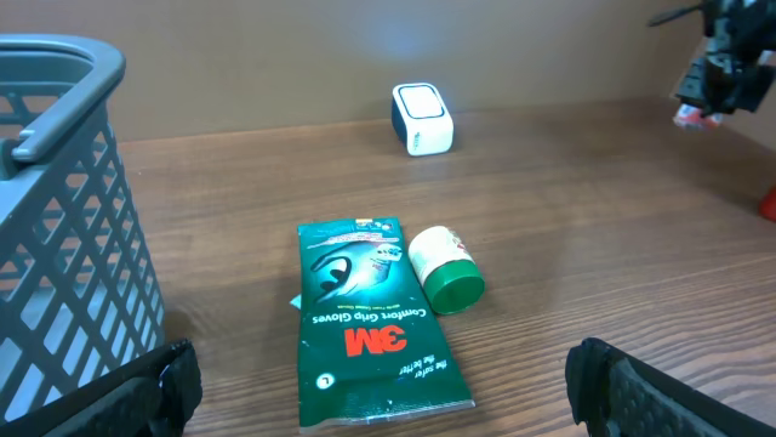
Input: which closer to fingertip, the green lid or the packet at (378,368)
Output: packet
